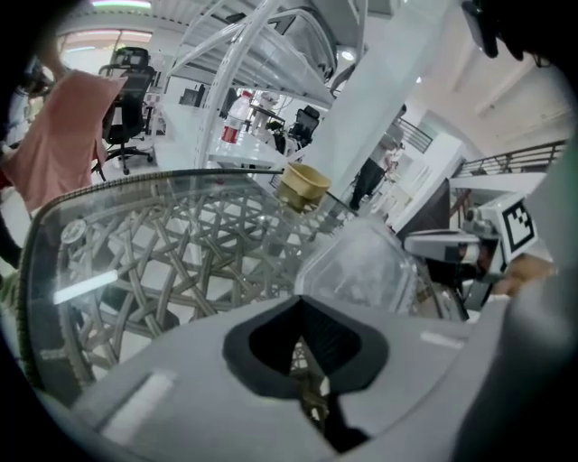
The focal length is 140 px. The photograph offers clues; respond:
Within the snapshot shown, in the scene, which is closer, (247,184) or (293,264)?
(293,264)

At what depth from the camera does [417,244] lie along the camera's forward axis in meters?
0.146

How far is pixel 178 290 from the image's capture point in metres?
0.081

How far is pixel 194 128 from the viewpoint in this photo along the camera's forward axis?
10.40 inches

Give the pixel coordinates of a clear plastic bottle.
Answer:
[236,118]

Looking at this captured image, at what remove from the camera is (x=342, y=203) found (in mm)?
452

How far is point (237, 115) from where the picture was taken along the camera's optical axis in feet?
1.154

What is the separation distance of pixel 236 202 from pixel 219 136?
1.913 ft

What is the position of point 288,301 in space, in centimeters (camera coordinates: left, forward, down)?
(0.4, 9.7, 5.4)

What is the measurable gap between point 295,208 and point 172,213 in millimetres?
208

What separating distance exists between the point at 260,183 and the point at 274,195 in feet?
0.134

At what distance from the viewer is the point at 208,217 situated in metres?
0.148

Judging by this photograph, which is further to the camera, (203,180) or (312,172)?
(312,172)

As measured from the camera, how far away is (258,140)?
2.768ft

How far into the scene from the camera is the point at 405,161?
2988mm

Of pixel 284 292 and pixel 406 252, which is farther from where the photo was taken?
pixel 406 252

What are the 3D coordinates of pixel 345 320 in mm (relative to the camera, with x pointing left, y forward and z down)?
(-30, 68, 52)

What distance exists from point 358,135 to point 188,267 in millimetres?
638
